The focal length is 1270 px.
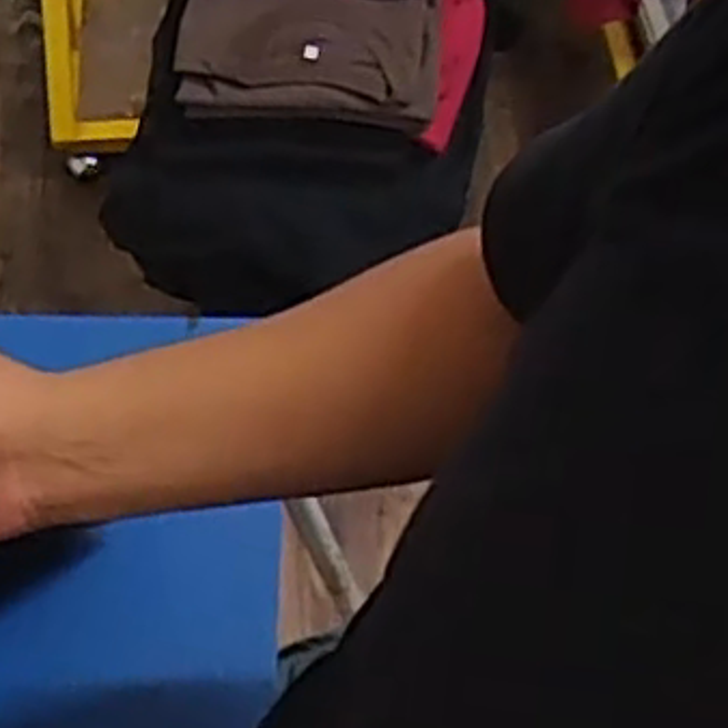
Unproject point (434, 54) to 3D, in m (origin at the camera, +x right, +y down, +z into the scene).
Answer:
(0.068, -0.301, 1.224)

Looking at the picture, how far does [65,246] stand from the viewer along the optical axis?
6.015 ft

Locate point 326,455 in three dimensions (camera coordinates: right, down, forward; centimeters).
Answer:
(-1.6, 3.6, 53.3)

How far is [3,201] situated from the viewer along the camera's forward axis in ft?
6.05

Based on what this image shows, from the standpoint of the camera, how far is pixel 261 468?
53.1 centimetres

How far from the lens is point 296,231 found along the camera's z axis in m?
1.29

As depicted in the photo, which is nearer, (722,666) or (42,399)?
(722,666)

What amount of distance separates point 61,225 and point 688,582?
1.56m

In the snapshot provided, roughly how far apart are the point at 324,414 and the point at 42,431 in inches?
4.52

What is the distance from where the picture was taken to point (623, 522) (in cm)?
40.7

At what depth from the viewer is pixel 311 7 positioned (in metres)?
1.21

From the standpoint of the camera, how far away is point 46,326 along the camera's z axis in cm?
84.0

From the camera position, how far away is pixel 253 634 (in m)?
0.75

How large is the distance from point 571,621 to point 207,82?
87.6 centimetres

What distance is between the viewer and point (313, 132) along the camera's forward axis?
1225mm

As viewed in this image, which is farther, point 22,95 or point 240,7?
point 22,95

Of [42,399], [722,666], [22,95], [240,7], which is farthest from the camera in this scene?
[22,95]

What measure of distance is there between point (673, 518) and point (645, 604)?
0.03 meters

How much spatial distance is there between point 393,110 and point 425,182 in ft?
0.31

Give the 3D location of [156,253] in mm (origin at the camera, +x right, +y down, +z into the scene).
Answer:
(-212, -113, 1283)

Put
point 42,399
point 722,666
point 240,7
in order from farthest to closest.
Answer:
point 240,7
point 42,399
point 722,666

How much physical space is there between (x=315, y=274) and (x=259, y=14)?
274 mm
